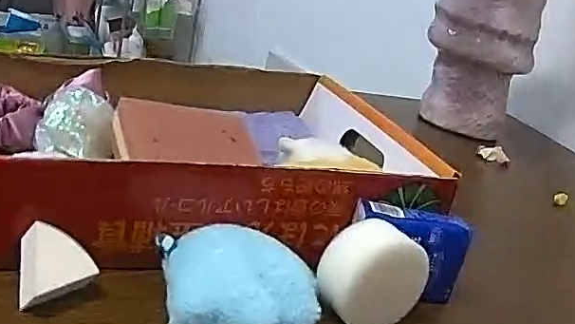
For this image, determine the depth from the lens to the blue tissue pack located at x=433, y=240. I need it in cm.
42.5 cm
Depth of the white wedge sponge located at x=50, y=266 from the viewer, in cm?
36.0 cm
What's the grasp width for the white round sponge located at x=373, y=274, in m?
0.059 m
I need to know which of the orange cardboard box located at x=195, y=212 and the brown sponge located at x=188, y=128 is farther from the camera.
The brown sponge
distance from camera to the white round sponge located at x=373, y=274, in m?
0.379 m
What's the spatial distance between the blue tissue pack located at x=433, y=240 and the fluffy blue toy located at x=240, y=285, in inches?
5.4 in
